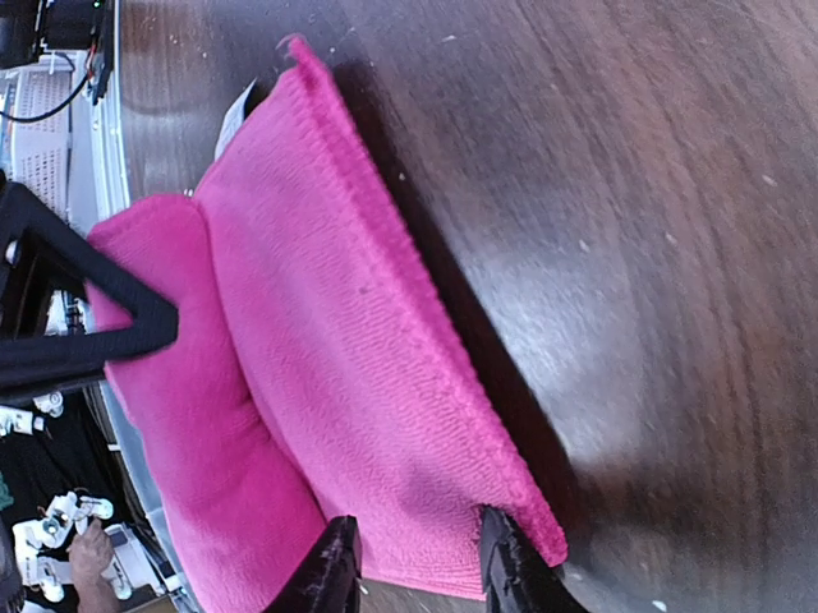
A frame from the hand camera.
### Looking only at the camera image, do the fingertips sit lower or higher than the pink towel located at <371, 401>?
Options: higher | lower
lower

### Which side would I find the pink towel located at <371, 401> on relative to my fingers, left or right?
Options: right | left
left

